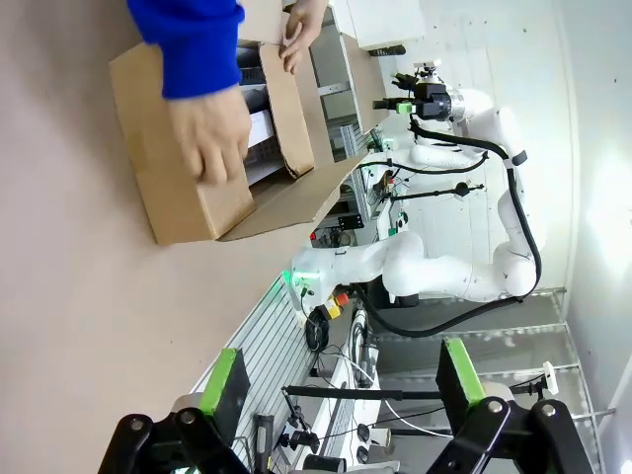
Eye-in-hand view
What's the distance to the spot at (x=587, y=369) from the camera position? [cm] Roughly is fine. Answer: I'd estimate 282 centimetres.
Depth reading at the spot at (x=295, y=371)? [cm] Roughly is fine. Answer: Close to 107 centimetres.
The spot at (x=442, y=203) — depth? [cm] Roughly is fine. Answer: Somewhere near 345 centimetres.
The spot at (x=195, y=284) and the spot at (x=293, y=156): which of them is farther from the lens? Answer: That's the spot at (x=293, y=156).
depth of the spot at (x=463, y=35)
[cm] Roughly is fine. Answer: Somewhere near 262 centimetres.
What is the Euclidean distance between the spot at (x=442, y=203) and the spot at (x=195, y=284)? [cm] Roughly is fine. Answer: Around 332 centimetres.
